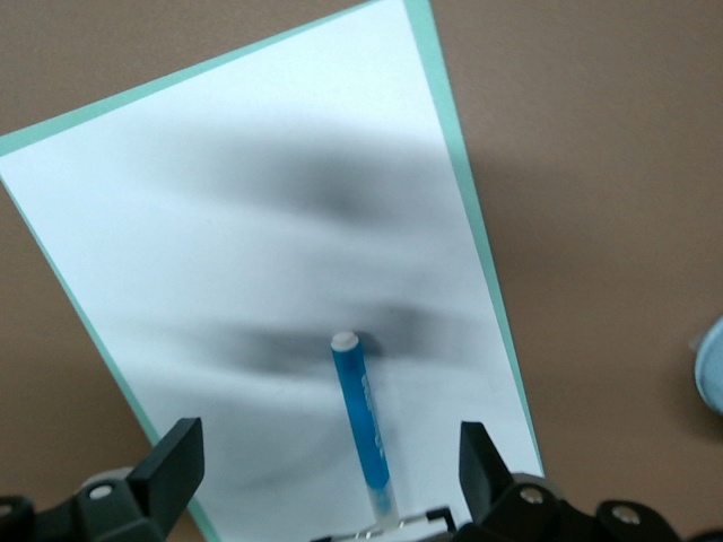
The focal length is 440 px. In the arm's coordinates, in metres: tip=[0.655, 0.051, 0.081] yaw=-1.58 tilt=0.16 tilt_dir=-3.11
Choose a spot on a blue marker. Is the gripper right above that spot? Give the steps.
Blue marker: at (347, 352)
Spot straight below the gripper: (341, 348)
Error right in the picture ≈ 0.003 m
Error up in the picture ≈ -0.002 m
Picture right, in the arm's axes = (cos(yaw), sin(yaw)) = (cos(-1.58), sin(-1.58)) = (-0.009, -1.000)
Picture up, in the arm's axes = (-sin(yaw), cos(yaw)) = (1.000, -0.009)
Move = error right × picture right + error up × picture up = 0.003 × (-0.009, -1.000) + (-0.002) × (1.000, -0.009) = (-0.002, -0.003) m
New position = tip + move = (0.655, 0.051) + (-0.002, -0.003) = (0.653, 0.048) m
Distance to move = √((-0.002)² + (-0.003)²) = 0.004 m
Lined up (within 0.02 m)? 0.004 < 0.02, so yes
